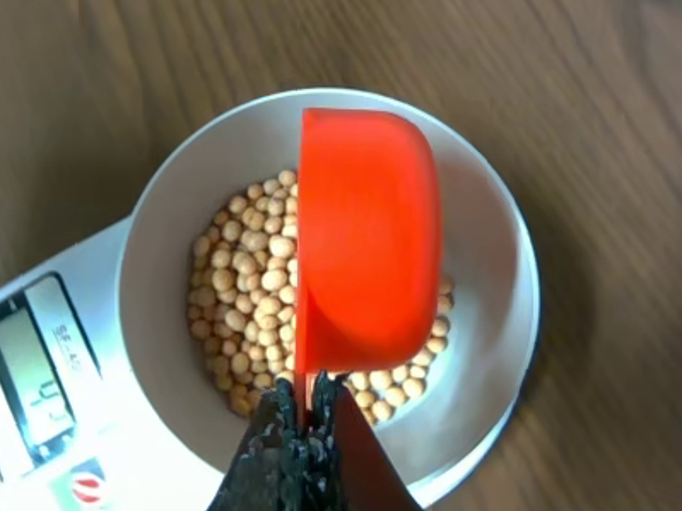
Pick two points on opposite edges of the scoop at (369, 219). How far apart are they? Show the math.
Physical size ≈ 4.9 cm
Endpoints: (365, 370), (372, 112)
Apparent size = √((372 − 365)² + (370 − 112)²) = 258 px
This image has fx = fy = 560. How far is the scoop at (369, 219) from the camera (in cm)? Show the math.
Depth = focal length × physical size ÷ apparent size = 560 × 4.9 ÷ 258 = 10.6 cm
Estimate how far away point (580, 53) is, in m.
0.261
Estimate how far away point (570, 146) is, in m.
0.250
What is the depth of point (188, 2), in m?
0.281
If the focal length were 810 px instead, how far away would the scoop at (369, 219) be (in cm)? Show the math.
Depth = focal length × physical size ÷ apparent size = 810 × 4.9 ÷ 258 = 15.4 cm
